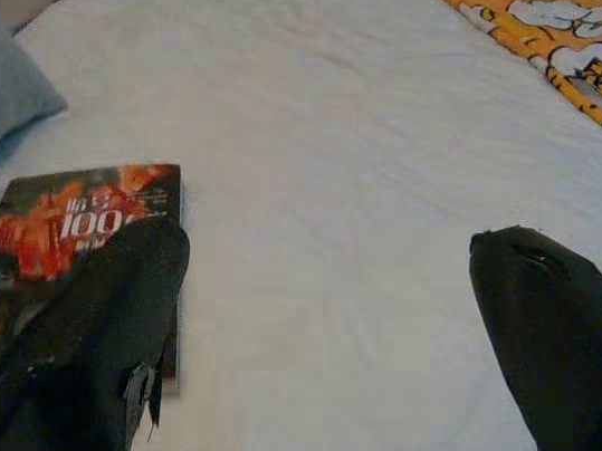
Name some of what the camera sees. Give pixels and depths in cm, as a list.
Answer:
- thin dark red-covered book (53,243): 32.7 cm

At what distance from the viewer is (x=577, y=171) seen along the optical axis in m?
0.45

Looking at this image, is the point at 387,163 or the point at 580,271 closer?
the point at 580,271

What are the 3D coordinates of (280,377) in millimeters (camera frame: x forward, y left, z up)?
(272, 12, -90)

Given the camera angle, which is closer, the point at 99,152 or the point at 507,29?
the point at 99,152

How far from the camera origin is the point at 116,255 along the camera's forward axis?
0.08m

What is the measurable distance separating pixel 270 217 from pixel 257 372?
139 mm

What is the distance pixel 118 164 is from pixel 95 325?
38.6cm

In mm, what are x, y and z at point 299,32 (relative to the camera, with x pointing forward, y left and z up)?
(689, 2, 295)

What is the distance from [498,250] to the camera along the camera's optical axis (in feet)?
0.29

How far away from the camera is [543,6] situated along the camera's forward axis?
0.82m

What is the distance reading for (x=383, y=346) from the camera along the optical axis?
293mm

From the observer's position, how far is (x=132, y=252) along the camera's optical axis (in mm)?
78

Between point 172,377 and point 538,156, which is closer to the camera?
point 172,377

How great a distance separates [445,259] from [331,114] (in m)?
0.23

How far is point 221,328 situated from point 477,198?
256 mm

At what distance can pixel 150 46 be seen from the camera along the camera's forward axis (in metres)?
0.62

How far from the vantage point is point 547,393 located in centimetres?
7.6
